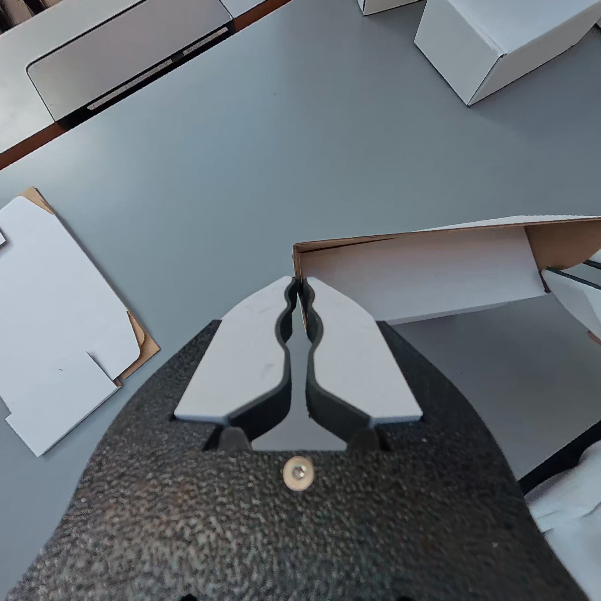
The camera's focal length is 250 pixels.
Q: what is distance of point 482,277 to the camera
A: That's 15.7 cm.
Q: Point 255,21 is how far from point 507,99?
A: I get 32.6 cm.
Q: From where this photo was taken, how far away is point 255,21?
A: Close to 32.7 cm.
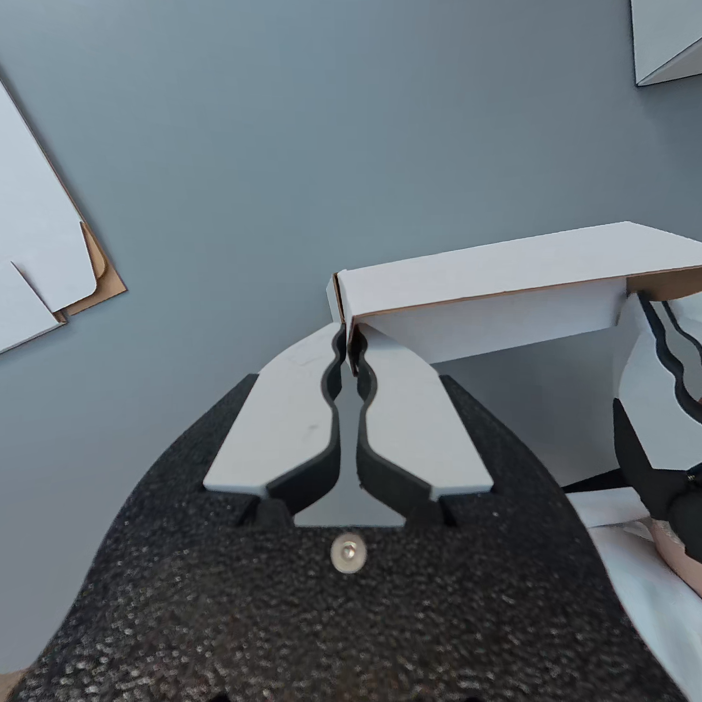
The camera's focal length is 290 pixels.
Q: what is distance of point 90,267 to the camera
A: That's 21.6 cm.
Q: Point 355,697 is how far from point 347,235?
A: I get 24.3 cm.
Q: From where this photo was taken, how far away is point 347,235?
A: Close to 23.7 cm.
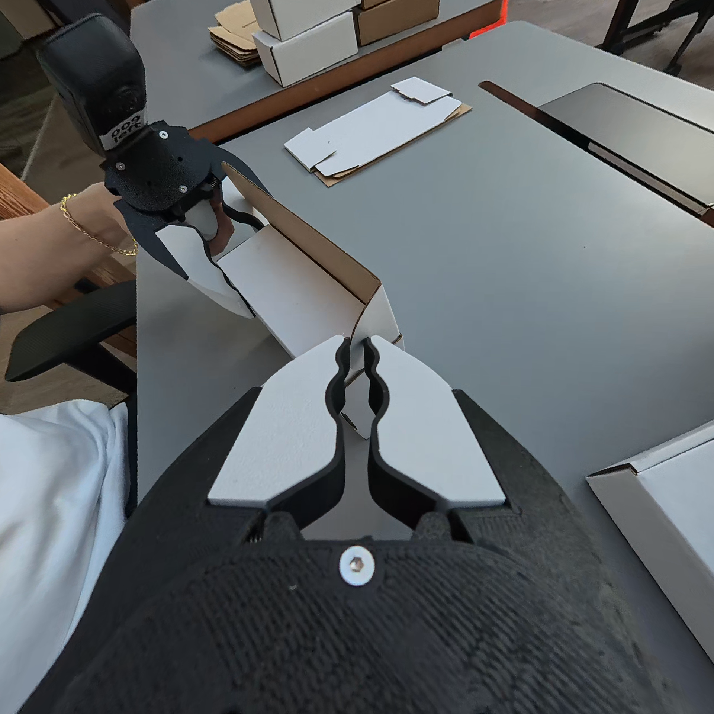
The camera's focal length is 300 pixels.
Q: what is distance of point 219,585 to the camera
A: That's 4.7 cm.
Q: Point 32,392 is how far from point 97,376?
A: I get 133.4 cm.
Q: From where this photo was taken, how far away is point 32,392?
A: Close to 135.5 cm.
